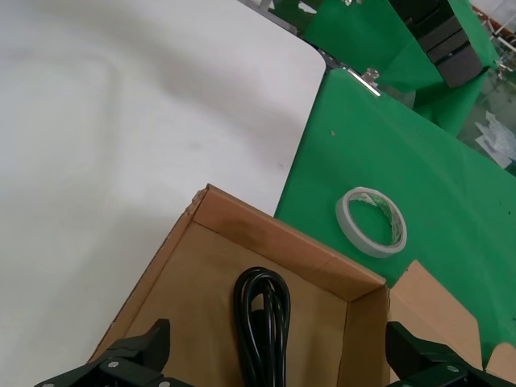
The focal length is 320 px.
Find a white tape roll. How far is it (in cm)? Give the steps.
Pixel: (368, 195)
Opposite edges: (345, 195), (400, 250)
Span in the image = sqrt((400 - 345)^2 + (250 - 195)^2) = 78 px
Physical span ≈ 9.0 cm
Distance from the camera = focal length * physical span / span in the image = 320 * 9.0 / 78 = 36.9 cm
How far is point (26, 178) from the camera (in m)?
0.251
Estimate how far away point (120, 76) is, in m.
0.353
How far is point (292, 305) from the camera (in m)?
0.284
